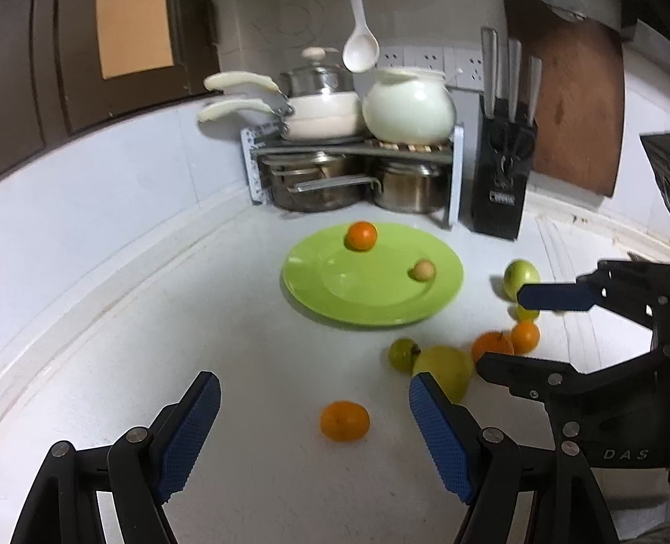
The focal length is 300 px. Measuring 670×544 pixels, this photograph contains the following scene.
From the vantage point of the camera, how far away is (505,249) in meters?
0.416

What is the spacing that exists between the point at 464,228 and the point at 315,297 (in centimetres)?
30.7

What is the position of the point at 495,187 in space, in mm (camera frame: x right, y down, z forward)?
(257, -139, 410)

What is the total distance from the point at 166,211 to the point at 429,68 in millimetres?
578

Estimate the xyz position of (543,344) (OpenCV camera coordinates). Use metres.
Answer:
(0.224, 0.071, 0.252)

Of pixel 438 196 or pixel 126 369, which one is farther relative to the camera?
pixel 438 196

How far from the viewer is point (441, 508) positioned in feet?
0.468

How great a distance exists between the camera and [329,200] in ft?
1.751

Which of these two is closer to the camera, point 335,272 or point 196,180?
point 335,272

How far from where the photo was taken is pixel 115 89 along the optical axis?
32.1cm

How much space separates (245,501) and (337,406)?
0.325 feet

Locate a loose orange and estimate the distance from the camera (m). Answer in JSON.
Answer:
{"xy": [345, 421], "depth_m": 0.184}

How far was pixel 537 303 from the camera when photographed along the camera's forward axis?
16.0 cm

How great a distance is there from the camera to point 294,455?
0.186 meters

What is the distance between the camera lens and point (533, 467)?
54 millimetres

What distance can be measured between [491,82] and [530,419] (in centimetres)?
40.1

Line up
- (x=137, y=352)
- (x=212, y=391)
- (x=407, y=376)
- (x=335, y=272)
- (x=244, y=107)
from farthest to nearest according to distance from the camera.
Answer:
(x=244, y=107), (x=335, y=272), (x=137, y=352), (x=407, y=376), (x=212, y=391)

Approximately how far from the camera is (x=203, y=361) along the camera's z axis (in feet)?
0.870
